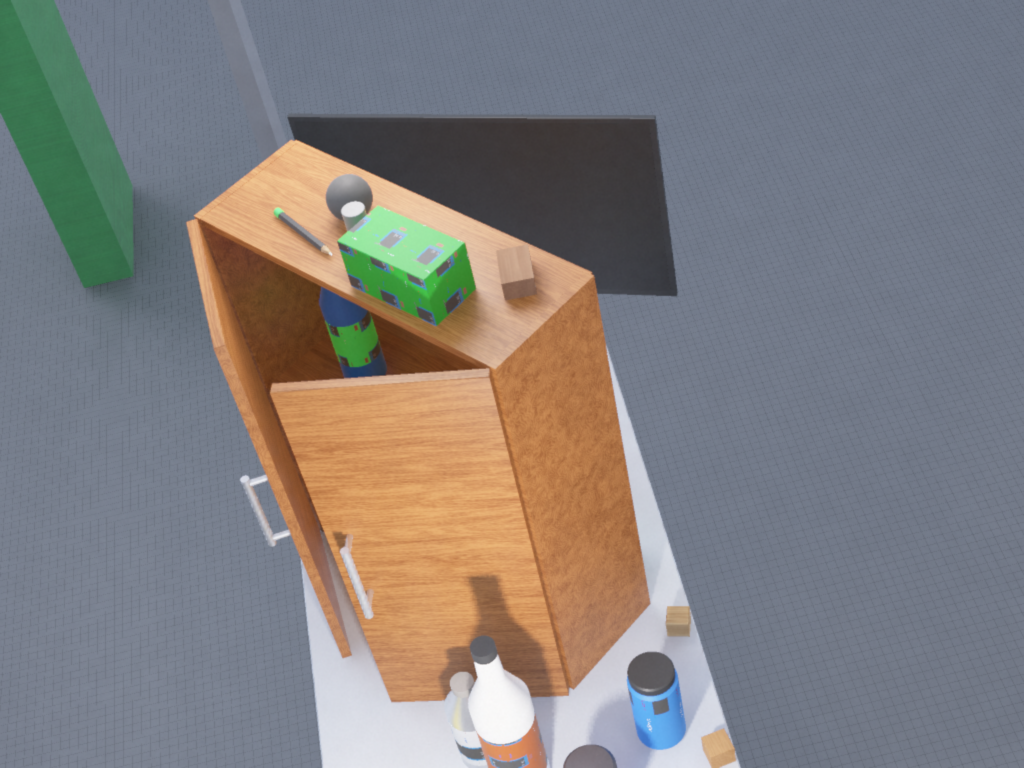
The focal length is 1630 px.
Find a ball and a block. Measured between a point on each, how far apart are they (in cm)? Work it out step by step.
Ball: pixel (348, 193), depth ≈ 192.6 cm
Block: pixel (678, 621), depth ≈ 220.5 cm
Offset across the image ≈ 68.8 cm
Depth offset = 220.5 - 192.6 = 27.9 cm
Straight-line distance = √(offset across the image² + depth offset²) = √(68.8² + 27.9²) = 74.2 cm
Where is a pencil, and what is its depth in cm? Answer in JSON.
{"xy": [301, 231], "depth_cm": 195.4}
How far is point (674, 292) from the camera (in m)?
2.513
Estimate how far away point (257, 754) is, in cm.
314.5
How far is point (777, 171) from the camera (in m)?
4.090
